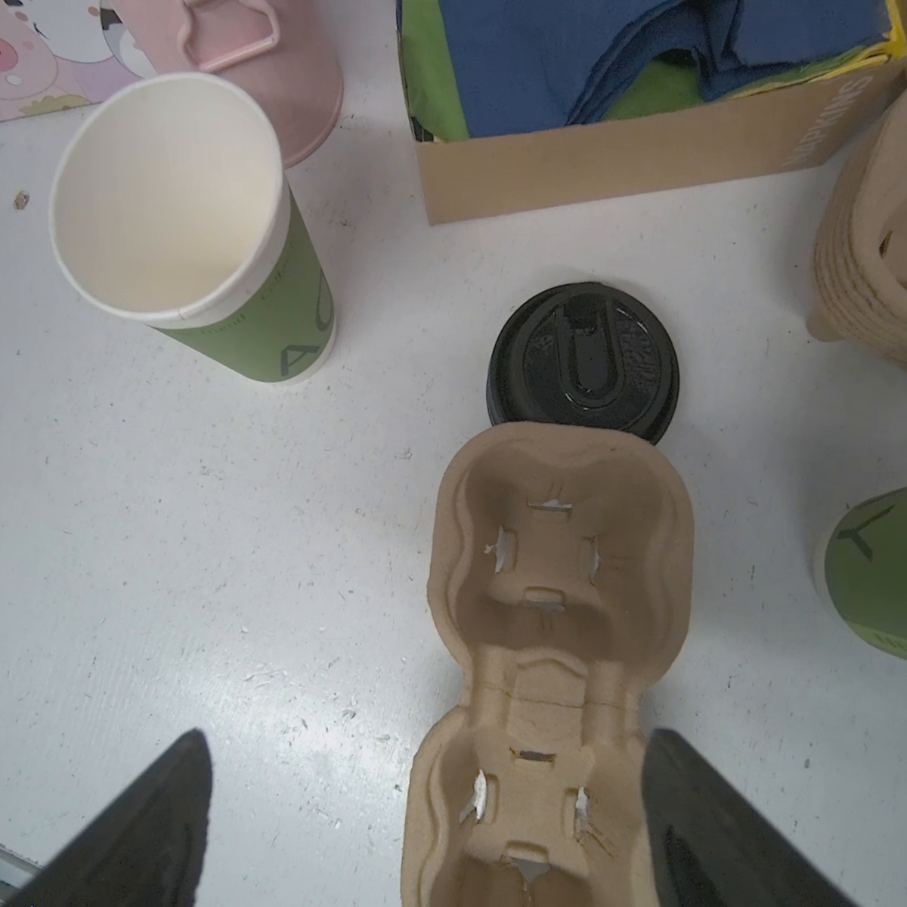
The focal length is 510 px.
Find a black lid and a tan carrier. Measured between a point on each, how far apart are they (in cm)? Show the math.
Black lid: at (583, 363), depth ≈ 22.9 cm
Tan carrier: at (556, 565), depth ≈ 24.1 cm
Difference in the image plane ≈ 8.8 cm
Depth difference = 24.1 - 22.9 = 1.2 cm
Distance = sqrt(difference in the image plane^2 + depth difference^2) = sqrt(8.8^2 + 1.2^2) = 8.9 cm
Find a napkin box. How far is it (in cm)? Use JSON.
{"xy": [636, 168], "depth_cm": 24.9}
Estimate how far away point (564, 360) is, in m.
0.230
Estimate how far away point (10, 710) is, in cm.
27.5
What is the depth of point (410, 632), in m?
0.252
